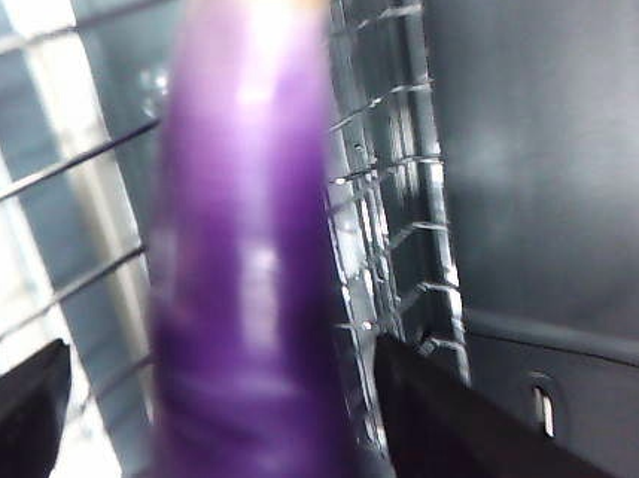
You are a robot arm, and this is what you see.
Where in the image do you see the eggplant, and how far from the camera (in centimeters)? (x=248, y=289), 10.1 cm
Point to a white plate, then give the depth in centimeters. Not in frame
